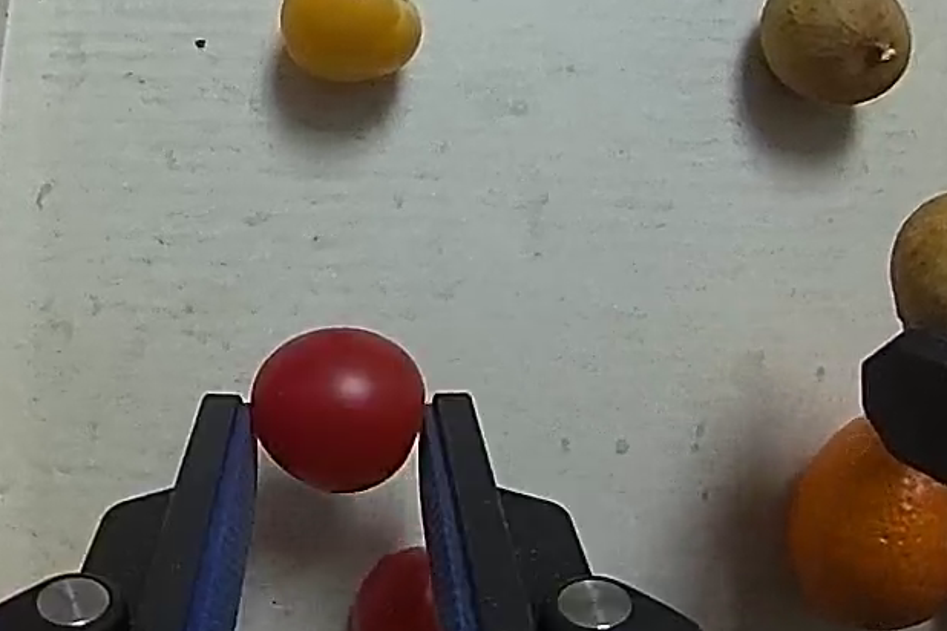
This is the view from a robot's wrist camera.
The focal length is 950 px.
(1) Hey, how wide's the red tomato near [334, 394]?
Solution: 2.2 cm
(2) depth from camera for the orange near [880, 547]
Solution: 12.5 cm
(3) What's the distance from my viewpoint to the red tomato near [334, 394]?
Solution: 11.5 cm
